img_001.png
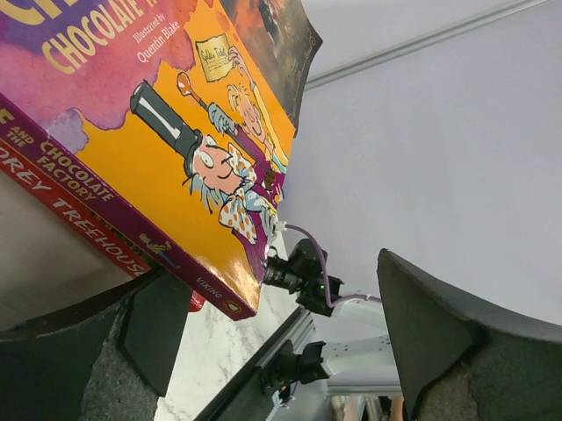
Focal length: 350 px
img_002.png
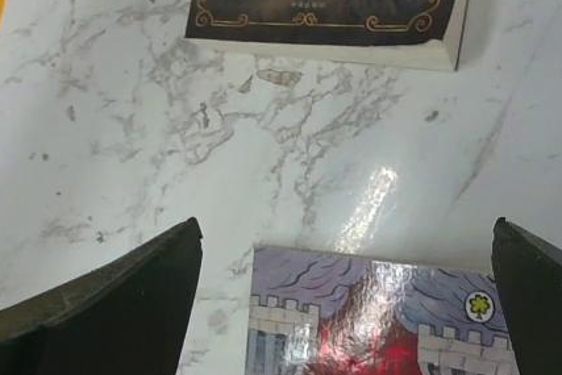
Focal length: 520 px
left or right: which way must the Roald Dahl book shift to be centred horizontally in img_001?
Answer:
right
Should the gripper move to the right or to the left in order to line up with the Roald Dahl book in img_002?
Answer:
right
